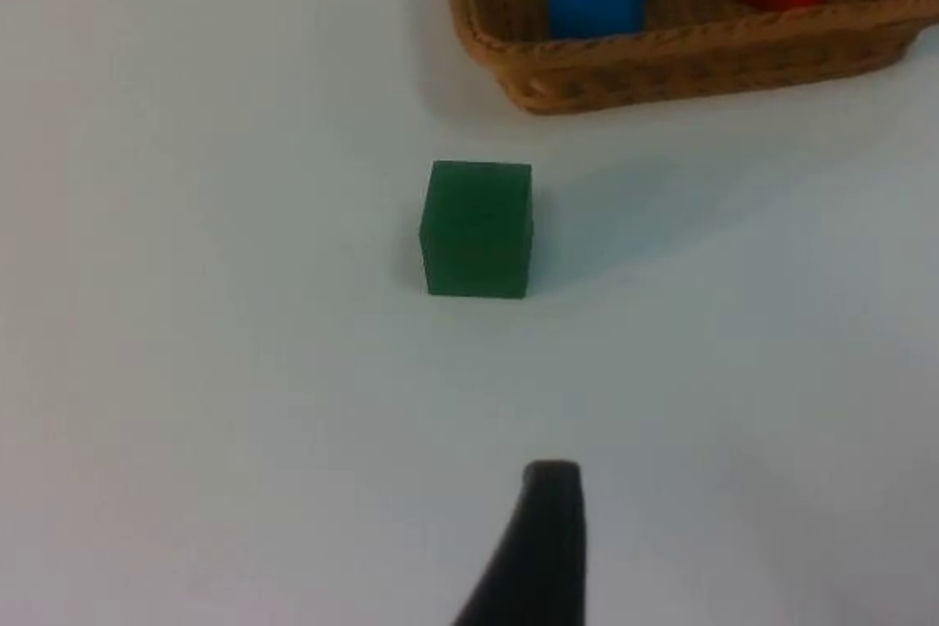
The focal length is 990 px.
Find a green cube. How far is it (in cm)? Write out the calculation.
Pixel: (474, 229)
Opposite edges: (473, 298), (478, 163)
Apparent size = √((478 - 473)² + (298 - 163)²) = 135 px
Actual size ≈ 6.7 cm
Distance from the camera = focal length · actual size / apparent size = 990 · 6.7 / 135 = 49.1 cm
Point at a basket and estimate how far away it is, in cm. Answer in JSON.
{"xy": [704, 75], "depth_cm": 57.1}
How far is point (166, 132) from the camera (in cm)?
59.0
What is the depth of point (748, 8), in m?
0.628
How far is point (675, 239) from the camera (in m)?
0.522
